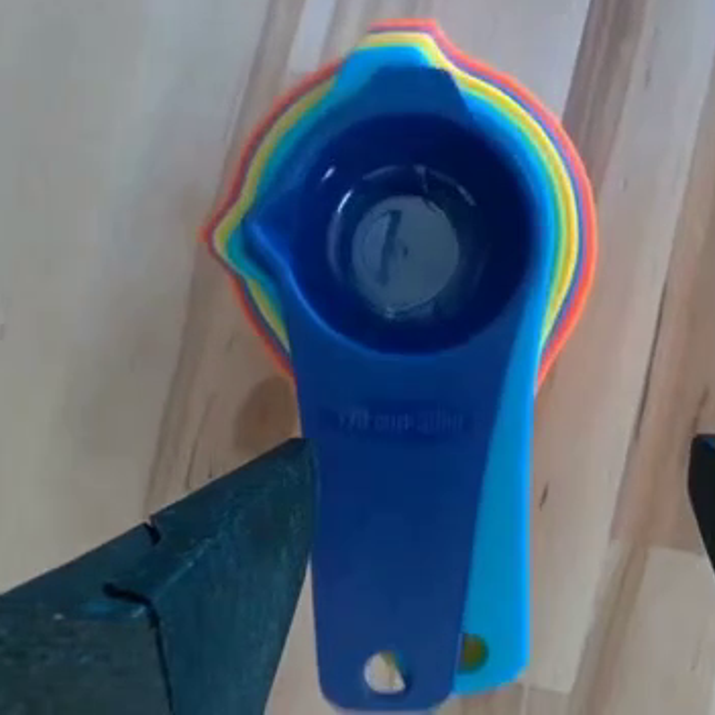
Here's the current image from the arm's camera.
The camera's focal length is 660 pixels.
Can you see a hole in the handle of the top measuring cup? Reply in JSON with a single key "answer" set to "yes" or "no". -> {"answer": "yes"}
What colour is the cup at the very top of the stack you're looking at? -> Dark blue
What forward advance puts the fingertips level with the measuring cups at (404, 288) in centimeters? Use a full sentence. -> The gripper's remaining advance to be level with the measuring cups at (404, 288) is 4.3 centimeters.
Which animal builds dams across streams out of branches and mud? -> The beaver
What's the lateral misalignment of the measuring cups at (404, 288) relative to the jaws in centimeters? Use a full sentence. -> With respect to the gripper tips, the lateral displacement of the measuring cups at (404, 288) is 2.1 centimeters left.
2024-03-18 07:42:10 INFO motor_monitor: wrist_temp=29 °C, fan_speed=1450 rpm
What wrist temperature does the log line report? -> The log line reports a wrist temperature of 29 °C.
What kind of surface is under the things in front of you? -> They are on a light wooden surface with visible grain.
